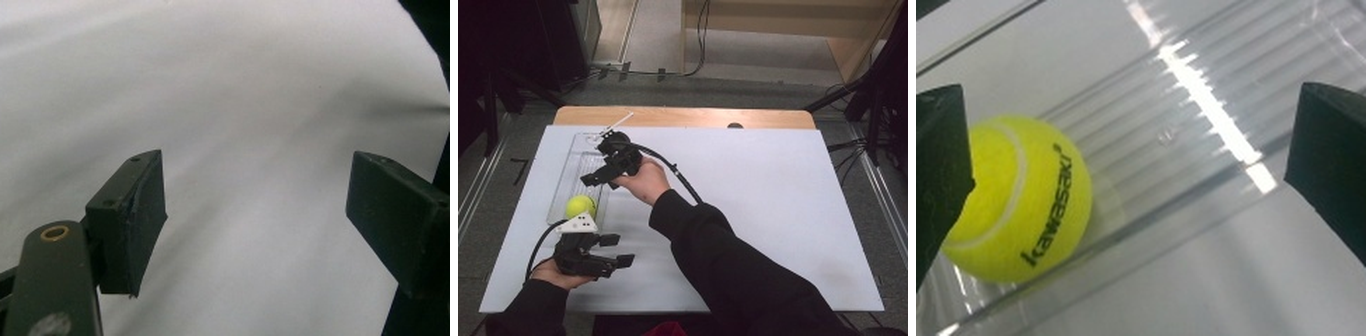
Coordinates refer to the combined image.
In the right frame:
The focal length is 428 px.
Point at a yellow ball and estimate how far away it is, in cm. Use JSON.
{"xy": [1022, 203], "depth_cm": 14.9}
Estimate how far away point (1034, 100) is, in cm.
23.9
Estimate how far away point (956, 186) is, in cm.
9.1
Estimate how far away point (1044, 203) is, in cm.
15.1
